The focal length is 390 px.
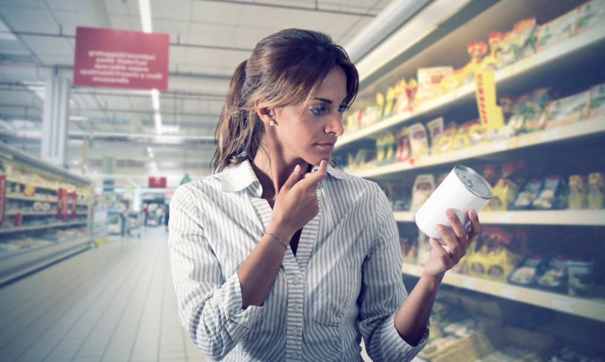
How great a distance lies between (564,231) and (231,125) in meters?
1.53

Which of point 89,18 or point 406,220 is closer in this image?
point 406,220

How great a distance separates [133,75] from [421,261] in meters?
4.33

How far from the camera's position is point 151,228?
21.0 metres

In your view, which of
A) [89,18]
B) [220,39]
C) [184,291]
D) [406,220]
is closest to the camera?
[184,291]

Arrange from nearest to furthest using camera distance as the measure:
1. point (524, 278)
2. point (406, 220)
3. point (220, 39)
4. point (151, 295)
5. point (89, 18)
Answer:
point (524, 278)
point (406, 220)
point (151, 295)
point (89, 18)
point (220, 39)

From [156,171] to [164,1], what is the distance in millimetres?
19667

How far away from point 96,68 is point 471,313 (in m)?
4.97

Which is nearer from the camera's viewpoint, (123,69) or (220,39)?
(123,69)

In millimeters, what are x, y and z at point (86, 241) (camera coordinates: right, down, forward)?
(-5219, 1460, 9367)

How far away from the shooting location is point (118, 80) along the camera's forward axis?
4969mm

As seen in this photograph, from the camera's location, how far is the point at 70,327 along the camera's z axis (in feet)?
10.8

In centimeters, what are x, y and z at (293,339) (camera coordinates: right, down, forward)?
(-2, 38, 93)

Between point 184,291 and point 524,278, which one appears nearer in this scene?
point 184,291

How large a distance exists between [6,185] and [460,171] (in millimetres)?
5661

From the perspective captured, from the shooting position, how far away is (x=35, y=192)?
609cm

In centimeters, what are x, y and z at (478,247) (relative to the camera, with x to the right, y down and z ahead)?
(96, 36, 212)

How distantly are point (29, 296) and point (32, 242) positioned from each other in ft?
6.42

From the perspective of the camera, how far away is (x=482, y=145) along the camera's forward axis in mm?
1880

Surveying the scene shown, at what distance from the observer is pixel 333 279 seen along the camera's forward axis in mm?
981

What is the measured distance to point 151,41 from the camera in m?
5.09

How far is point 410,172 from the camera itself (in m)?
2.73

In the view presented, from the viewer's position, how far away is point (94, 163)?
22.4 m
